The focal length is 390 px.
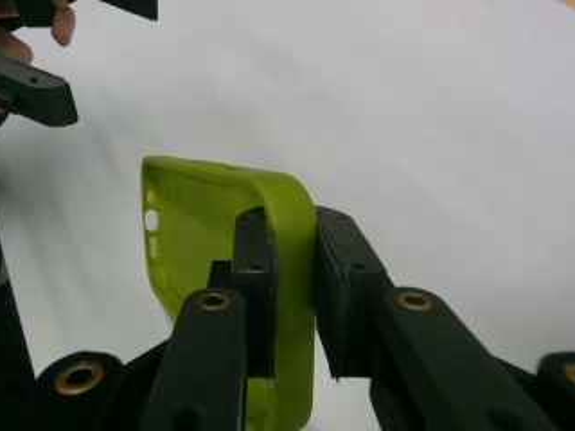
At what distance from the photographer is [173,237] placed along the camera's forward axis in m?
0.203

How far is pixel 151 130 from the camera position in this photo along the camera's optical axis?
1.096 feet

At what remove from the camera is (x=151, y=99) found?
35.2 cm

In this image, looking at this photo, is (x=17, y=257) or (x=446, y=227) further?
(x=17, y=257)

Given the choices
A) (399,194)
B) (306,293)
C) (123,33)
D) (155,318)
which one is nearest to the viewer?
(306,293)

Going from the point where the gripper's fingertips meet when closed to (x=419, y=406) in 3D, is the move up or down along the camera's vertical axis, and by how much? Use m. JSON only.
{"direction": "down", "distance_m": 0.019}

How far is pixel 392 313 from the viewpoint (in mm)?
66

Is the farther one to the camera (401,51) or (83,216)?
(401,51)

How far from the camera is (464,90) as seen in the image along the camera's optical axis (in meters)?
0.316

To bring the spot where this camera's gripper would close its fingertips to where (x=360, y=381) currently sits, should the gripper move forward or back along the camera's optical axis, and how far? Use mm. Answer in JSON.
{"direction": "forward", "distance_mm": 109}

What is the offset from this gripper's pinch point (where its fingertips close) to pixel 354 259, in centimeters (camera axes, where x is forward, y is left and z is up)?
(-3.5, -1.3, -0.2)

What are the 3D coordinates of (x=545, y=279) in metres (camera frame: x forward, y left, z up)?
(0.240, -0.150, -0.037)

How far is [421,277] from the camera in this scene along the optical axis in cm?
24.8

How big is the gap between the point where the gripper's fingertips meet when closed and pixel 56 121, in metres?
0.103

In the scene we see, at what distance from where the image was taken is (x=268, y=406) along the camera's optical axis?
98mm

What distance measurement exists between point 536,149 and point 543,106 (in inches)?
1.61

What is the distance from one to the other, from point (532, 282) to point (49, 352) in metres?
0.306

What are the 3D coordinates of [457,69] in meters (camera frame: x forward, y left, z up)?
(0.328, -0.137, 0.119)

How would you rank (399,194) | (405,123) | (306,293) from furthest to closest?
(405,123)
(399,194)
(306,293)

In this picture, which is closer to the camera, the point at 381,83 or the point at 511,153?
the point at 511,153

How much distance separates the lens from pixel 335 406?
0.711 ft

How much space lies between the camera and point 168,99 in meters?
0.350

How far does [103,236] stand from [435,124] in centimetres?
26.5

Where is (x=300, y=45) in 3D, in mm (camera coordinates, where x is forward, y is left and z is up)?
(365, -12, 158)

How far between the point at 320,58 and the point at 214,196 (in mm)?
249

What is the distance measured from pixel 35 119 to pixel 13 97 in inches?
0.40

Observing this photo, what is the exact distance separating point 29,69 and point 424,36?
0.320 meters
